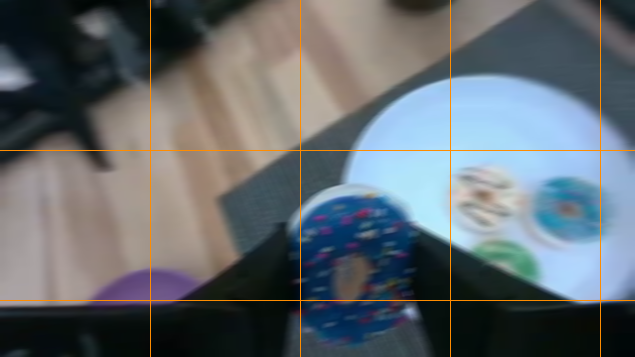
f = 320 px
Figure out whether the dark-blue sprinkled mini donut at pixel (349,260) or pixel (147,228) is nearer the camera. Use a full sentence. Of pixel (147,228) and the dark-blue sprinkled mini donut at pixel (349,260), the one in front from the camera's view is the dark-blue sprinkled mini donut at pixel (349,260).
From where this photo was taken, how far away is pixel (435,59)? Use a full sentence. Pixel (435,59) sits 0.293 metres from the camera.
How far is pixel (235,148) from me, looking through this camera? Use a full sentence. Pixel (235,148) appears at a camera distance of 0.326 metres.
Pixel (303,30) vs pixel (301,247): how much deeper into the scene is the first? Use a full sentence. Pixel (303,30) is farther from the camera than pixel (301,247) by 0.259 metres.
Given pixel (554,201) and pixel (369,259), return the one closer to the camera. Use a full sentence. From the camera's viewpoint, the closer of pixel (554,201) and pixel (369,259) is pixel (369,259).
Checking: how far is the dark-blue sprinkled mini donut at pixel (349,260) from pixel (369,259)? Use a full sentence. The actual distance between the dark-blue sprinkled mini donut at pixel (349,260) and pixel (369,259) is close to 0.006 metres.
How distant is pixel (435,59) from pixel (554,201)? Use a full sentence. The distance separating pixel (554,201) and pixel (435,59) is roughly 0.156 metres.
